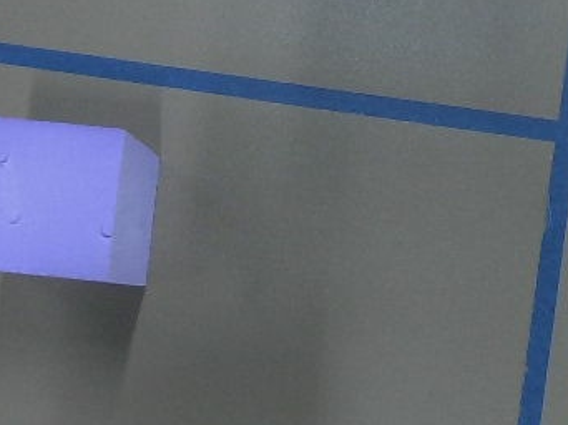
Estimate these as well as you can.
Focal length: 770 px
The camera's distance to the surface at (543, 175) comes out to 34.8 cm.
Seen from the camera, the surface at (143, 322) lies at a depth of 35.2 cm.
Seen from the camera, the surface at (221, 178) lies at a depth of 35.8 cm.
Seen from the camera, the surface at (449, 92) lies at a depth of 35.5 cm.
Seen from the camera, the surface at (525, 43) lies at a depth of 35.5 cm.
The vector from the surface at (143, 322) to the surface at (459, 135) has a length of 16.9 cm.
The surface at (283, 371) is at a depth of 34.5 cm.
